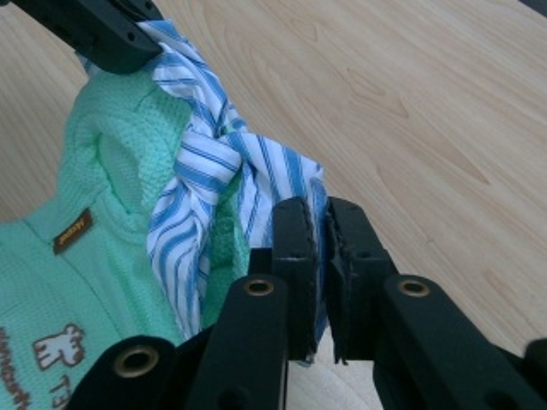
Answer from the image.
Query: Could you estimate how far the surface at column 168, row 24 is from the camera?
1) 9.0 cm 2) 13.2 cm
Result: 2)
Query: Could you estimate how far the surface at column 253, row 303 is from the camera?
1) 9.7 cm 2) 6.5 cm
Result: 2)
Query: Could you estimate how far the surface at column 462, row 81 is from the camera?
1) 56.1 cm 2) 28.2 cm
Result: 2)
